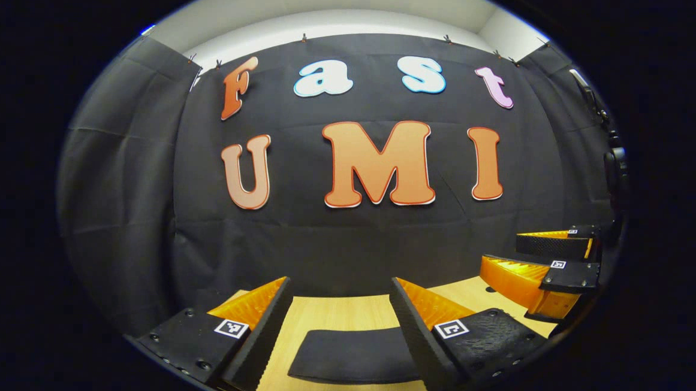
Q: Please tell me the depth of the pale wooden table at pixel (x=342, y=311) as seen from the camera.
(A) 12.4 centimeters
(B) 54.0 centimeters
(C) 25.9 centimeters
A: (B)
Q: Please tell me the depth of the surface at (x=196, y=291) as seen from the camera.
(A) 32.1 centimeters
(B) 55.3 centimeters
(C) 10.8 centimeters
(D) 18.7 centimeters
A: (B)
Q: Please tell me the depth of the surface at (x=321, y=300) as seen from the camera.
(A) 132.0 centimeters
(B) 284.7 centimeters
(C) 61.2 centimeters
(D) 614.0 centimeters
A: (C)
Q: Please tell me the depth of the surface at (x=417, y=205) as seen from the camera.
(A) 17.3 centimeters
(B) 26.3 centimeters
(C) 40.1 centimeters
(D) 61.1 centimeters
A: (D)
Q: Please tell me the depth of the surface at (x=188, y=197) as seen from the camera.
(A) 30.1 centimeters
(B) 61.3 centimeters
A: (B)
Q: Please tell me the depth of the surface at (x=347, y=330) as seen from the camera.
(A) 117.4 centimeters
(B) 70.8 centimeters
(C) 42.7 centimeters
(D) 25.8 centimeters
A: (C)
